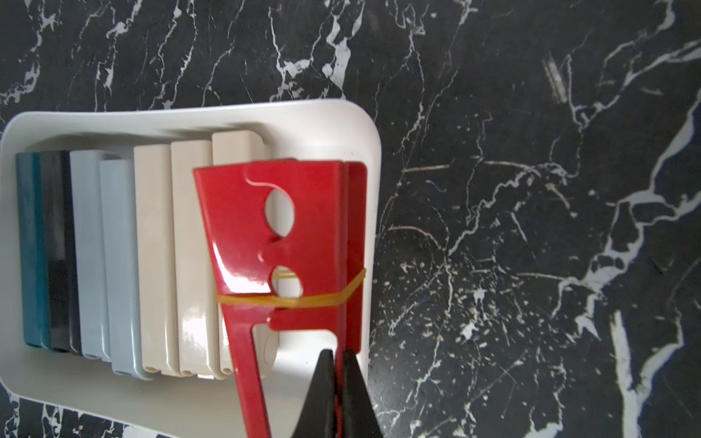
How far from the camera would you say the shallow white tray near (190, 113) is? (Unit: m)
~0.146 m.
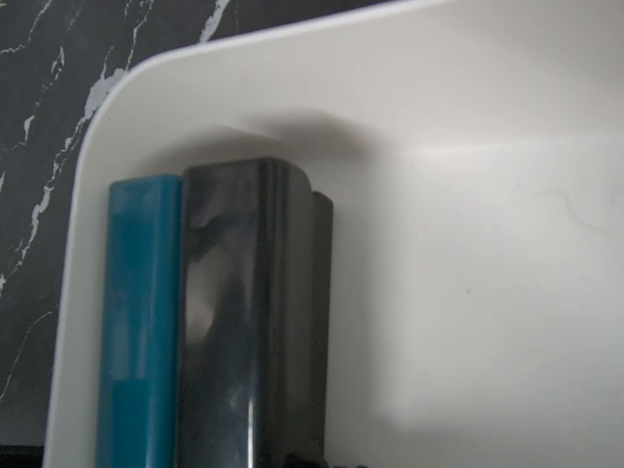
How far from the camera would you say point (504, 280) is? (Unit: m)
~0.083 m.
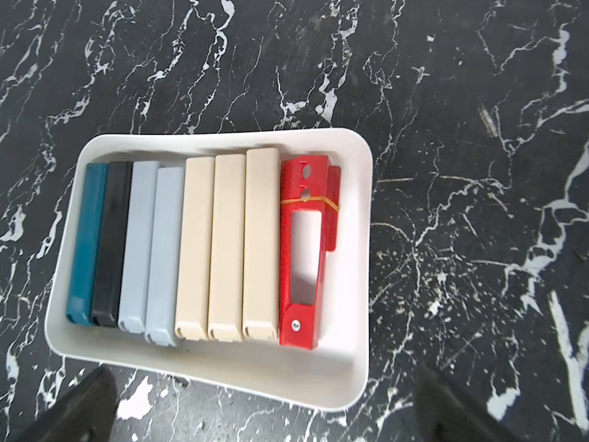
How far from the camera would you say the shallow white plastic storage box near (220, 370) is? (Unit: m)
~0.244 m.
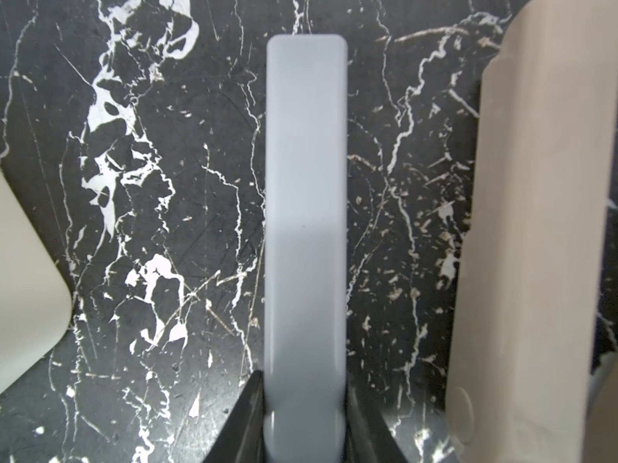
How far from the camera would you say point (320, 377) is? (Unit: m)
~0.079 m.
